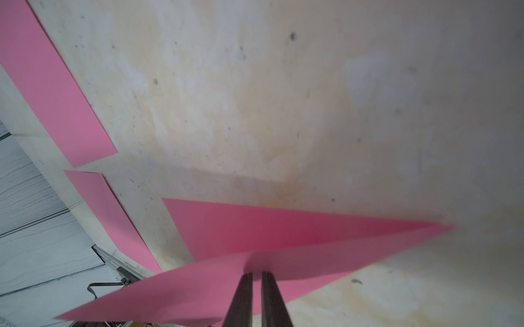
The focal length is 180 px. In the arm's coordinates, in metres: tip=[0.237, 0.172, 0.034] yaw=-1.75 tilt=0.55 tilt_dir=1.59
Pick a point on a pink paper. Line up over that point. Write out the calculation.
Pink paper: pixel (90, 183)
Going straight down, the gripper lands at: (278, 243)
Offset right in the image ≈ -0.300 m
Offset up in the image ≈ -0.065 m (measured parallel to the ground, though from here the point appears above the landing spot)
Image right, in the arm's axes = (cos(yaw), sin(yaw)) = (cos(-1.75), sin(-1.75)) = (-0.178, -0.984)
Image up, in the arm's axes = (-sin(yaw), cos(yaw)) = (0.984, -0.178)
Move = offset right × image right + offset up × image up = -0.300 × (-0.178, -0.984) + (-0.065) × (0.984, -0.178) = (-0.011, 0.307) m
Goal = tip + move = (0.237, 0.172) + (-0.011, 0.307) = (0.226, 0.479) m
Distance to move = √((-0.011)² + 0.307²) = 0.307 m
Lined up before moving (within 0.02 m)? 0.307 ≥ 0.02, so no
